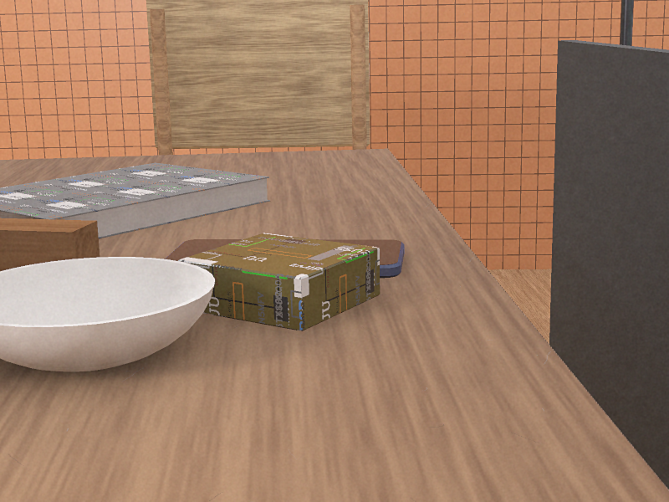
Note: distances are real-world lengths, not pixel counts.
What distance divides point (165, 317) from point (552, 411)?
17.1 centimetres

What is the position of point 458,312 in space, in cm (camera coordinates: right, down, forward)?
(6.7, 3.3, 55.3)

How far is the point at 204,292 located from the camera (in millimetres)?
481

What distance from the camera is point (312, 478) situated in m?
0.362

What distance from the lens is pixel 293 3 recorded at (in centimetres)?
194.0

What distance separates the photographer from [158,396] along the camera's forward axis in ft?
1.449

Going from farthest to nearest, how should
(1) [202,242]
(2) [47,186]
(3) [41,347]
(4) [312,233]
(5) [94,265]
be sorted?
1. (2) [47,186]
2. (4) [312,233]
3. (1) [202,242]
4. (5) [94,265]
5. (3) [41,347]

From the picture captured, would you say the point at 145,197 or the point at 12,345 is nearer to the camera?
the point at 12,345

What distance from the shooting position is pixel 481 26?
3084 millimetres

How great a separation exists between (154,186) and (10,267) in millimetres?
227

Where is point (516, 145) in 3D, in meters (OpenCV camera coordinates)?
(0.558, -0.322, 3.161)

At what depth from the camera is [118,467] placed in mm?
374

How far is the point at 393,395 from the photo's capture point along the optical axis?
0.438 metres

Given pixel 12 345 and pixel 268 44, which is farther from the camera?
pixel 268 44

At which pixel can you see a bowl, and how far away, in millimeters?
(96, 302), 543 millimeters

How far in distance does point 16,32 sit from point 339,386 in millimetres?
2971

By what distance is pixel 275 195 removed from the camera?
0.912 metres

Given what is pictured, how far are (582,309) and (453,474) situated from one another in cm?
80.0
